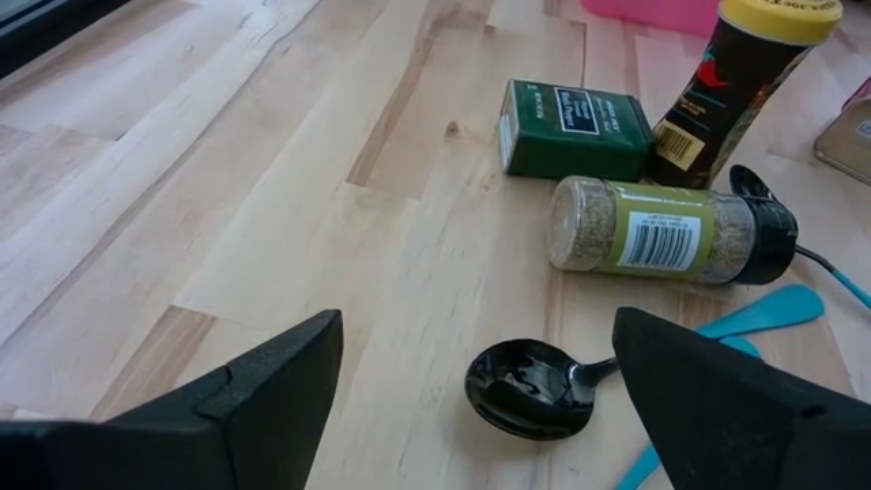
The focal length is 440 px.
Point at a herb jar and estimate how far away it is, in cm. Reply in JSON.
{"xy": [709, 237], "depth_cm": 19.6}
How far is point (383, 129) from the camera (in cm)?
27.7
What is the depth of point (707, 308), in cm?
21.9
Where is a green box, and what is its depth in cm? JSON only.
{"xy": [576, 131], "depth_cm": 24.4}
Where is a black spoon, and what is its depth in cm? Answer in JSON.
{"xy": [745, 183], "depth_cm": 25.2}
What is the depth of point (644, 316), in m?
0.099
